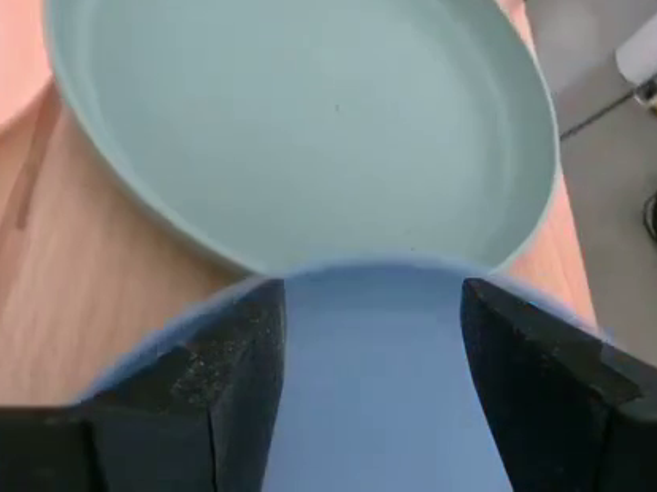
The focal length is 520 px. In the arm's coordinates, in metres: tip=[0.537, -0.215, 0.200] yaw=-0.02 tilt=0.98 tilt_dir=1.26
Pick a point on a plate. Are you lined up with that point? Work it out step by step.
Plate: at (305, 92)
Spot straight below the gripper: (300, 360)
Offset right in the image ≈ -0.004 m
Offset up in the image ≈ 0.104 m
Image right, in the arm's axes = (cos(yaw), sin(yaw)) = (cos(-0.02), sin(-0.02)) = (1.000, -0.020)
Image up, in the arm's axes = (-sin(yaw), cos(yaw)) = (0.020, 1.000)
Move = offset right × image right + offset up × image up = -0.004 × (1.000, -0.020) + 0.104 × (0.020, 1.000) = (-0.002, 0.104) m
Target = tip + move = (0.537, -0.215) + (-0.002, 0.104) = (0.535, -0.111) m
Distance to move = √((-0.002)² + 0.104²) = 0.104 m
Lined up (within 0.02 m)? 0.104 ≥ 0.02, so no
